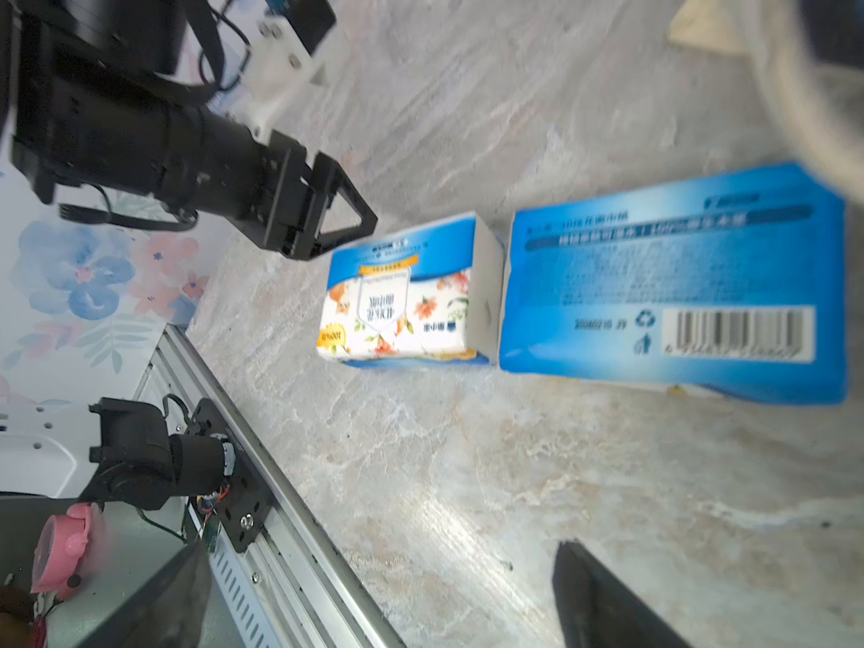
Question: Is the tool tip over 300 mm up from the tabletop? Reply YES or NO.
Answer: NO

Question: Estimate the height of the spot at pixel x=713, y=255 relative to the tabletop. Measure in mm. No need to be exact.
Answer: 67 mm

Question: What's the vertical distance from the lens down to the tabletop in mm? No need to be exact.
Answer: 279 mm

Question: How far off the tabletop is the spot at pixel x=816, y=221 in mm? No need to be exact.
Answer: 66 mm

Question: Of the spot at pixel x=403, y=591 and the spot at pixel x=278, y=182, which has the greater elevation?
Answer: the spot at pixel x=278, y=182

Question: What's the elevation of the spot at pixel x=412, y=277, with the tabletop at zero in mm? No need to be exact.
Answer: 69 mm

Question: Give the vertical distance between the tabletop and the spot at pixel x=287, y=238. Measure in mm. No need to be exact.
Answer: 132 mm

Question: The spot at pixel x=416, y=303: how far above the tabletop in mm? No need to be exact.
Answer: 69 mm

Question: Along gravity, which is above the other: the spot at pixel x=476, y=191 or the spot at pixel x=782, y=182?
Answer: the spot at pixel x=782, y=182

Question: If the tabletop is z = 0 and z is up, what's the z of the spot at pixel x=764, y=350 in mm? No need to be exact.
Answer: 63 mm

